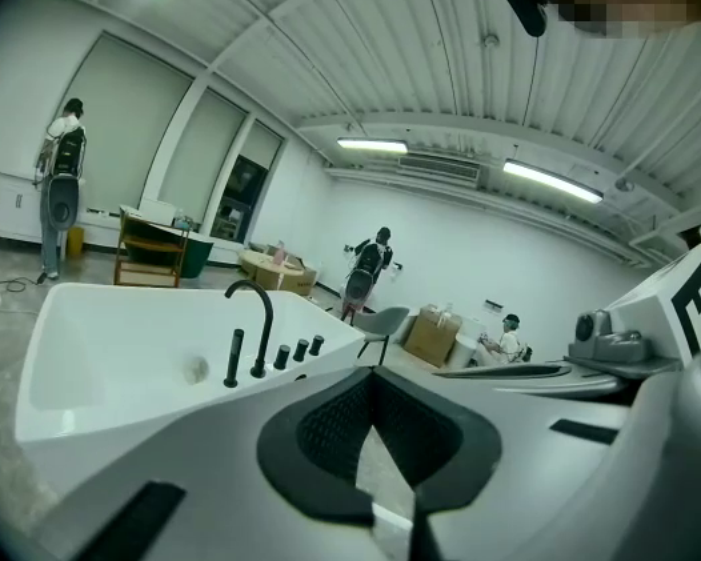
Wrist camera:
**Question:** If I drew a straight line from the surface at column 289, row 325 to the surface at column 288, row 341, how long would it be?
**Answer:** approx. 11.6 cm

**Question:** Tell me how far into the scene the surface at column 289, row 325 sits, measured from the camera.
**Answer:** approx. 143.5 cm

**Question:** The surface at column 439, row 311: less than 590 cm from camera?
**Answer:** yes

